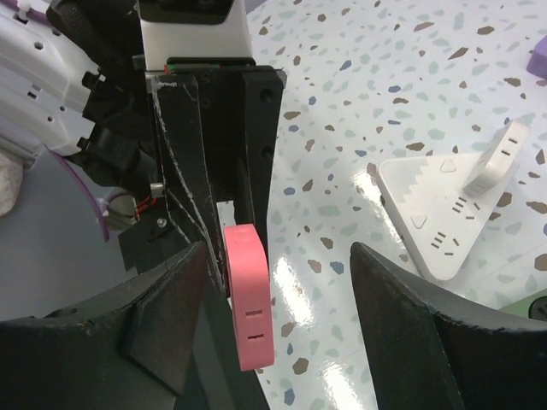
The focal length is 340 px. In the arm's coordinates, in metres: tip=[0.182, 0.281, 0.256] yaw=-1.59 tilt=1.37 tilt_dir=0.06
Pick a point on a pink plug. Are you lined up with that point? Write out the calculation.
Pink plug: at (250, 299)
Where the gripper would land if lowered vertically: (362, 326)
Error right in the picture ≈ -0.012 m
Error up in the picture ≈ -0.021 m, ignoring height (the point only appears above the landing spot because of the viewpoint)
Picture right, in the arm's axes = (cos(yaw), sin(yaw)) = (cos(-1.59), sin(-1.59)) = (-0.019, -1.000)
Picture up, in the arm's axes = (-sin(yaw), cos(yaw)) = (1.000, -0.019)
Move = error right × picture right + error up × picture up = -0.012 × (-0.019, -1.000) + (-0.021) × (1.000, -0.019) = (-0.021, 0.012) m
Target = tip + move = (0.182, 0.281) + (-0.021, 0.012) = (0.161, 0.293) m
Distance to move = √((-0.021)² + 0.012²) = 0.024 m
Lined up (within 0.02 m)? 0.024 ≥ 0.02, so no
